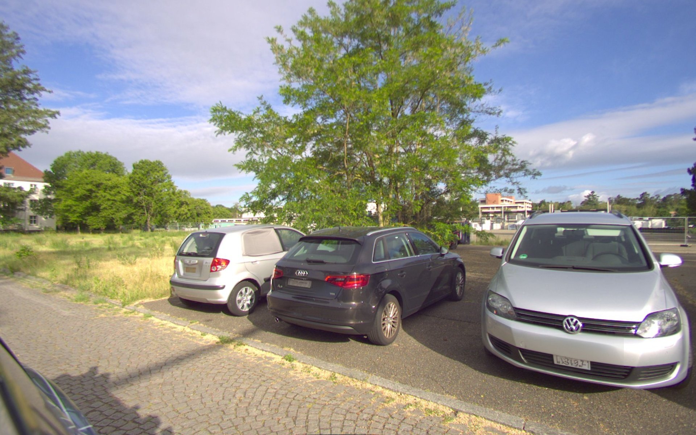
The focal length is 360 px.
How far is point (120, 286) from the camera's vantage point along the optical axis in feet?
26.8

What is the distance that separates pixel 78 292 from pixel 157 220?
5166 centimetres

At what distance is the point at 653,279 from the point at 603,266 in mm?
375

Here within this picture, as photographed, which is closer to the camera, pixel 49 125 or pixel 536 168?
pixel 536 168

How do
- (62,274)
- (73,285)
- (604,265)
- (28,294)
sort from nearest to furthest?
(604,265), (28,294), (73,285), (62,274)

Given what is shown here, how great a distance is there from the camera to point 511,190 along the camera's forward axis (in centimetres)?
1360

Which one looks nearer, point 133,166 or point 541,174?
point 541,174

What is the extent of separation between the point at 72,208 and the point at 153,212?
18.7 metres

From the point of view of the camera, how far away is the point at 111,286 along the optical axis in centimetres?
834

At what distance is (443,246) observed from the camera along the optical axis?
612 centimetres

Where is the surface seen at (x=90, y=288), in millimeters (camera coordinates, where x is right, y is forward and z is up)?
(-5957, 8553, -1667)

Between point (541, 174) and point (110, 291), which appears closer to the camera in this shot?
point (110, 291)

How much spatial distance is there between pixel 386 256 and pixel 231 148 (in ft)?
23.2

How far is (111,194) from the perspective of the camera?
61.1 m

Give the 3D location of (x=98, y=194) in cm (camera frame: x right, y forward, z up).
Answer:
(-4031, 5980, 355)

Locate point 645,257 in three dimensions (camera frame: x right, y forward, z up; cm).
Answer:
(308, 367, -41)

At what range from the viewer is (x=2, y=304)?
7.08 meters

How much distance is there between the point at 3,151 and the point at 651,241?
211 ft

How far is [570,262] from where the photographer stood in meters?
3.86

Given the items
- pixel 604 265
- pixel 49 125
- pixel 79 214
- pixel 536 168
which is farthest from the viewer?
pixel 79 214

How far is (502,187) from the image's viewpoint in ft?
44.2

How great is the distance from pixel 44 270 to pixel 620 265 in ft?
47.4

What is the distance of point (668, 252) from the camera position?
3.74 m
